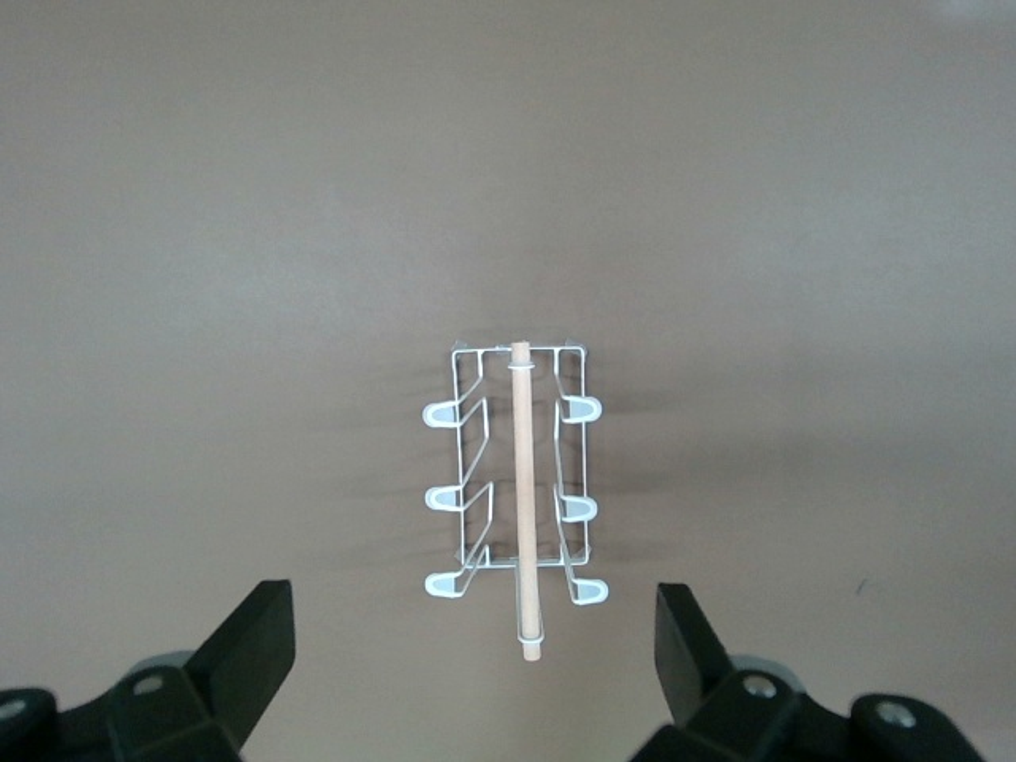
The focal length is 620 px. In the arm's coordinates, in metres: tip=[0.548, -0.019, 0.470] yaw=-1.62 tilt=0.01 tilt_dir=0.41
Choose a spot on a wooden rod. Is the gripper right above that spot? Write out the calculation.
Wooden rod: pixel (519, 348)
Where the gripper would land: (506, 413)
Gap right in the picture ≈ 0.015 m
Gap up in the picture ≈ 0.069 m
Picture right, in the arm's axes = (cos(yaw), sin(yaw)) = (cos(-1.62), sin(-1.62)) = (-0.049, -0.999)
Picture up, in the arm's axes = (-sin(yaw), cos(yaw)) = (0.999, -0.049)
Move = gap right * picture right + gap up * picture up = 0.015 * (-0.049, -0.999) + 0.069 * (0.999, -0.049) = (0.068, -0.018) m
New position = tip + move = (0.548, -0.019) + (0.068, -0.018) = (0.616, -0.037) m
Length of the move = sqrt(0.068^2 + (-0.018)^2) = 0.070 m
Lined up (within 0.02 m)? 0.070 >= 0.02, so no
